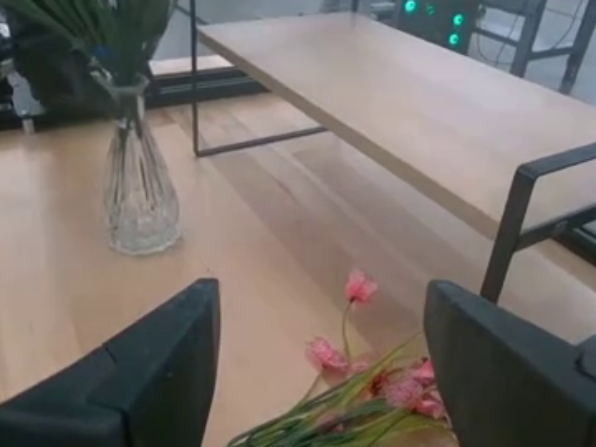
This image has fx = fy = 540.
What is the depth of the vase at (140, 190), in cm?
46.4
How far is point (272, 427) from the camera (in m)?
0.322
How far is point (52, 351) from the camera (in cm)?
37.2
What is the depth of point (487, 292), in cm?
27.9
